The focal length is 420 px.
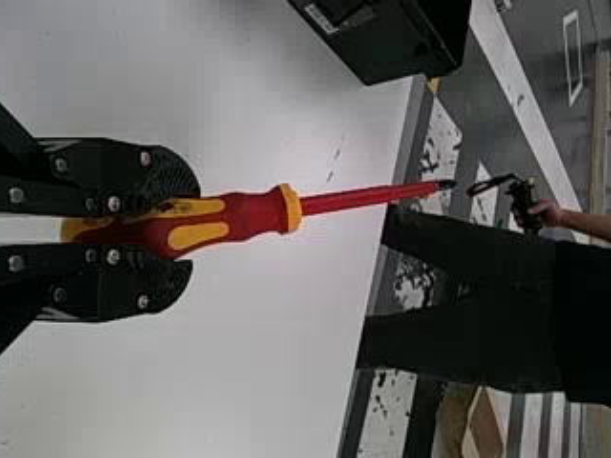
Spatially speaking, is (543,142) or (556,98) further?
(556,98)

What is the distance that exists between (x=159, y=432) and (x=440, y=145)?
2.346 m

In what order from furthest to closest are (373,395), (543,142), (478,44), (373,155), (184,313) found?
1. (543,142)
2. (478,44)
3. (373,395)
4. (373,155)
5. (184,313)

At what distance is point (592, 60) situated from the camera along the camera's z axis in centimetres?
652.4

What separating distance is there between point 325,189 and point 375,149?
135 millimetres

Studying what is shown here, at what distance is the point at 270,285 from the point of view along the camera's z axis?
0.481 m

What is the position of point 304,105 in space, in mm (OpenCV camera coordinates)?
(-1, -158, 530)

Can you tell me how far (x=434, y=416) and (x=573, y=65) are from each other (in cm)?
529.3

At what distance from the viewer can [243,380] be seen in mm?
450

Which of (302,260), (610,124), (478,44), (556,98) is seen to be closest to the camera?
(302,260)

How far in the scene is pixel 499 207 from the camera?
314.3 cm

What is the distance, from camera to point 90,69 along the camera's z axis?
0.349 meters

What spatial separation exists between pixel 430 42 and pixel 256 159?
256 millimetres

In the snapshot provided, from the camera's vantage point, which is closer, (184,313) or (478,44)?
(184,313)

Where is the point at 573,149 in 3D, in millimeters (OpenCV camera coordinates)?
(3502, -1036, 5209)

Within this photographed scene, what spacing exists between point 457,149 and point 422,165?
483 millimetres

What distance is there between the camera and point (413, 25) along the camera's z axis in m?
0.476

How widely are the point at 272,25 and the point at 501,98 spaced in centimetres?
328.3

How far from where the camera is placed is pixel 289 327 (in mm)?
500

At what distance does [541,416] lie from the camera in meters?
3.953

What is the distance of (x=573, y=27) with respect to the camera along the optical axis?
547.1 centimetres

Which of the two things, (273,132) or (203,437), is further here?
(273,132)

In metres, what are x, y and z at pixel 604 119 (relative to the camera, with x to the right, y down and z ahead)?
(4.748, -1.748, 6.305)
